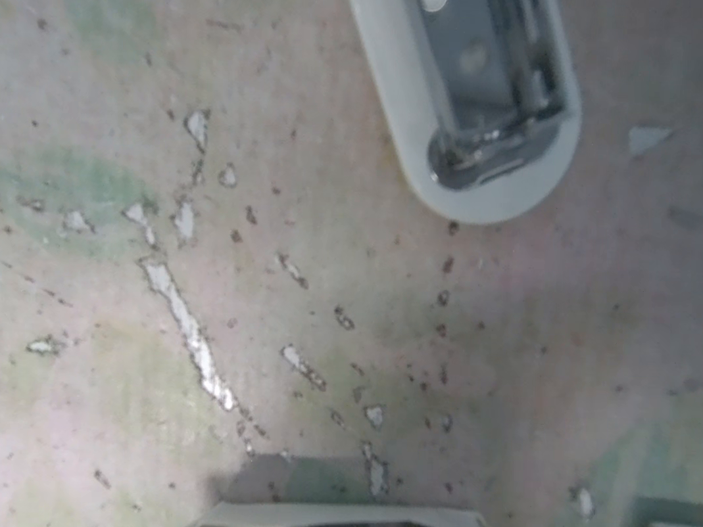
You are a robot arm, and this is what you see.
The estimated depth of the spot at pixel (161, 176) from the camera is 8.5 cm.
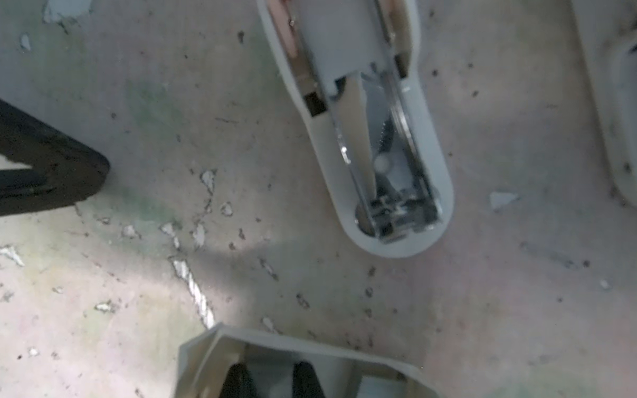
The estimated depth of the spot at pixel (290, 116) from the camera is 9.5 cm.
